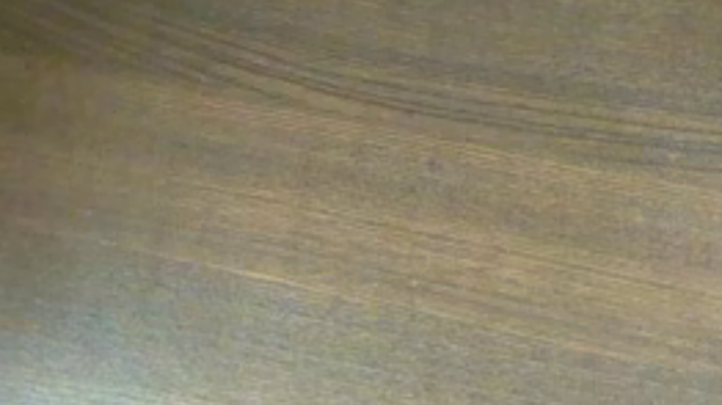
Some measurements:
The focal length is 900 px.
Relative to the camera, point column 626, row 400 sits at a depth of four hundred sixty-eight millimetres.
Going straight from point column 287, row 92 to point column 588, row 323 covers two hundred twelve millimetres.
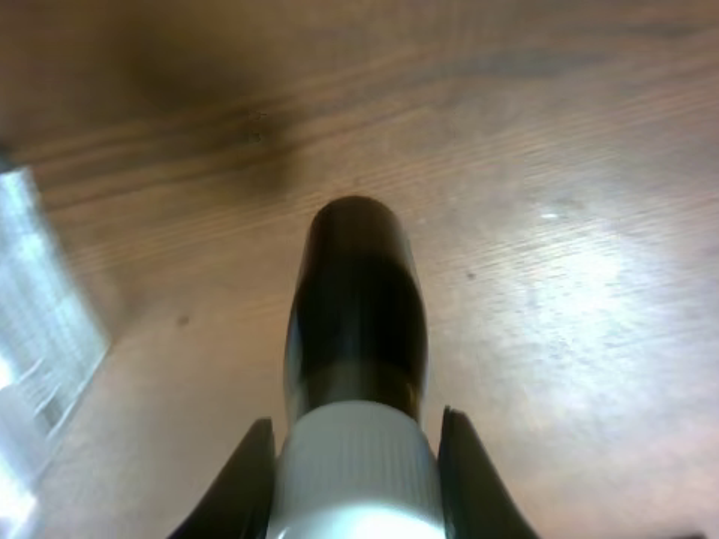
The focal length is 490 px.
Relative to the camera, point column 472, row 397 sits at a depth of two hundred seventy millimetres.
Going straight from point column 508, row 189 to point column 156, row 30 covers one hundred sixty-one millimetres.
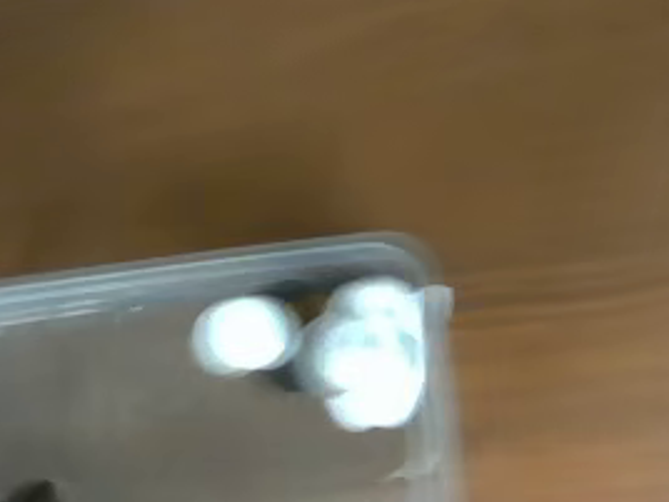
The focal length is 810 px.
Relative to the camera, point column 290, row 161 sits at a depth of four hundred fifty-six millimetres.
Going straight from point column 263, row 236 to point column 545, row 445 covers one hundred eighty-seven millimetres.
